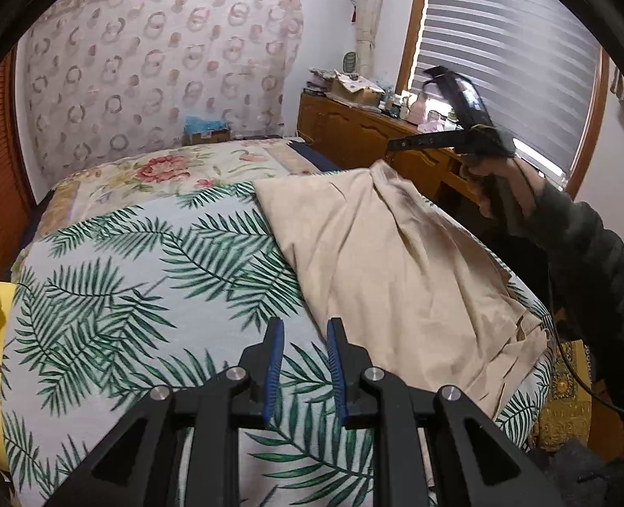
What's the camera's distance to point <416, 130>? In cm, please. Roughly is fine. 130 centimetres
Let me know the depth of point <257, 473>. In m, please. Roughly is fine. 0.11 metres
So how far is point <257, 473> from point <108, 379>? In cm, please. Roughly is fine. 13 centimetres
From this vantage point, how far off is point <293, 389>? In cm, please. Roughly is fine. 16 centimetres
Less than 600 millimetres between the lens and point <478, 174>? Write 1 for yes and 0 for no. 1
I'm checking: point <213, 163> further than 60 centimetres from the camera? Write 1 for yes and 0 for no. 1
